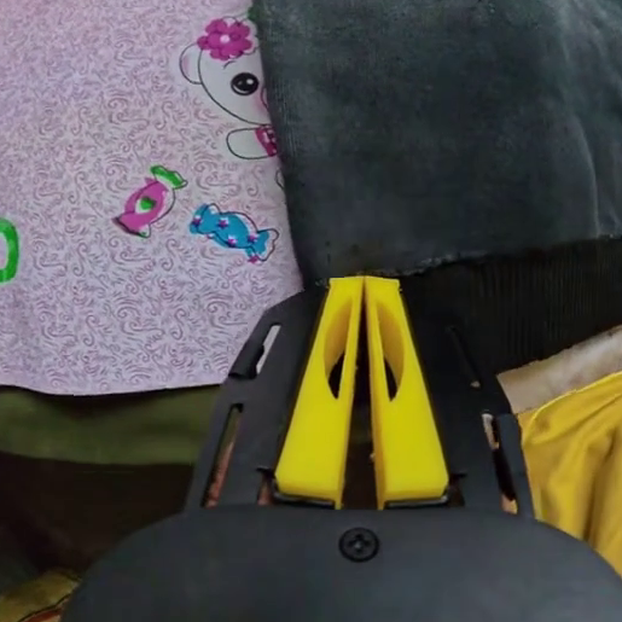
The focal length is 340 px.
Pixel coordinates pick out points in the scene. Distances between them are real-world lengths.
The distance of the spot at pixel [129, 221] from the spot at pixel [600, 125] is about 41.8 cm.
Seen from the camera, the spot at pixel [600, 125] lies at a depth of 21.9 cm.
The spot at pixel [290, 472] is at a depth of 6.7 cm.
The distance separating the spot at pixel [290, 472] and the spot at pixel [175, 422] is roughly 20.9 cm.
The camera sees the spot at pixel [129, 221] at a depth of 20.1 cm.
